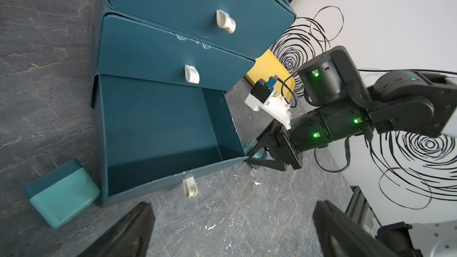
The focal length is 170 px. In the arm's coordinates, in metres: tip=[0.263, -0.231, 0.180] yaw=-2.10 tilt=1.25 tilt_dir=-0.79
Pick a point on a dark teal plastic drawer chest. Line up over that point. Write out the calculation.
Dark teal plastic drawer chest: pixel (166, 132)
Spot straight below the gripper: (141, 238)
Gap right in the image ≈ -0.005 m, after correcting for the viewing angle (in raw pixels, the point is right of the landing spot)
Gap up in the image ≈ 0.131 m
Image right, in the arm's axes = (cos(yaw), sin(yaw)) = (cos(-2.10), sin(-2.10)) = (-0.505, -0.863)
Image up, in the arm's axes = (-sin(yaw), cos(yaw)) = (0.863, -0.505)
Move = gap right × image right + gap up × image up = -0.005 × (-0.505, -0.863) + 0.131 × (0.863, -0.505) = (0.116, -0.062) m
Goal = tip + move = (0.263, -0.231) + (0.116, -0.062) = (0.379, -0.293) m
Length of the move = √(0.116² + (-0.062)²) = 0.132 m
Lined up before moving (within 0.02 m)? 0.132 ≥ 0.02, so no
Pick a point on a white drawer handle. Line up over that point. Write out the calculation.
White drawer handle: pixel (225, 21)
Spot straight below the gripper: (141, 238)
Gap right in the image ≈ -0.023 m, after correcting for the viewing angle (in raw pixels, the point is right of the landing spot)
Gap up in the image ≈ 0.141 m
Image right, in the arm's axes = (cos(yaw), sin(yaw)) = (cos(-2.10), sin(-2.10)) = (-0.505, -0.863)
Image up, in the arm's axes = (-sin(yaw), cos(yaw)) = (0.863, -0.505)
Move = gap right × image right + gap up × image up = -0.023 × (-0.505, -0.863) + 0.141 × (0.863, -0.505) = (0.133, -0.051) m
Goal = tip + move = (0.263, -0.231) + (0.133, -0.051) = (0.396, -0.282) m
Length of the move = √(0.133² + (-0.051)²) = 0.142 m
Lined up before moving (within 0.02 m)? 0.142 ≥ 0.02, so no
